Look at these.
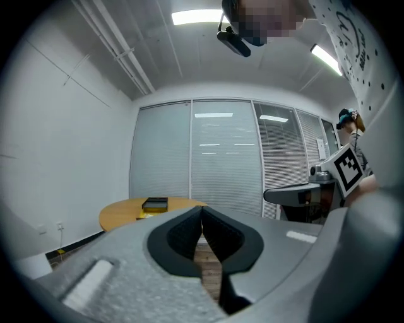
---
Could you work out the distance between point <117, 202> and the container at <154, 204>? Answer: ~1.7 feet
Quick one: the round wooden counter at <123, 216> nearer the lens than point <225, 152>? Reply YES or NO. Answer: YES
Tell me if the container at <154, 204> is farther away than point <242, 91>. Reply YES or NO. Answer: NO
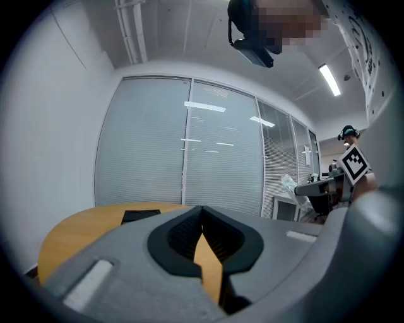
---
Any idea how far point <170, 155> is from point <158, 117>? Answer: ~1.6 feet
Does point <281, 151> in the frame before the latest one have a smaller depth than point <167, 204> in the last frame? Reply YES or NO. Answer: NO
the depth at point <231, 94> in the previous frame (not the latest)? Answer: ~5.1 feet
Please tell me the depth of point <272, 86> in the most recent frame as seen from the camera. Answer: ~5.3 feet
